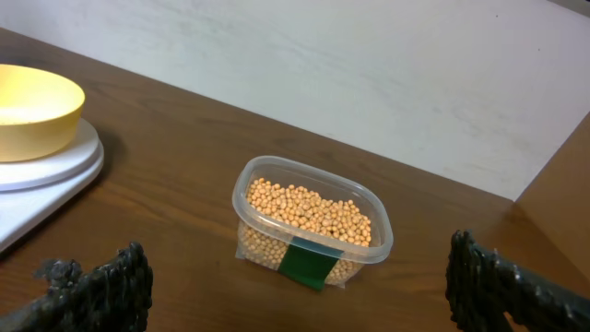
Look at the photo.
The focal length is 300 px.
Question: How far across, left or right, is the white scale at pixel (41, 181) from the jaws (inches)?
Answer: 8.8in left, roughly.

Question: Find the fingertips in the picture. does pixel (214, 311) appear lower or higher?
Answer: In the picture, pixel (214, 311) appears lower than the fingertips.

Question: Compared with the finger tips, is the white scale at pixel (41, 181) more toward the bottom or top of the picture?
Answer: The white scale at pixel (41, 181) is nearer the top of the picture than the finger tips.

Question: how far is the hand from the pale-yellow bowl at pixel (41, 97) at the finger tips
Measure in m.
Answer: Around 0.358m to the pale-yellow bowl at pixel (41, 97).

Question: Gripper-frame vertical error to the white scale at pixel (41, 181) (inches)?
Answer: Move 2.0in down.

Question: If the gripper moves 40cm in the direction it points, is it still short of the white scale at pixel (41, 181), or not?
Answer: No.

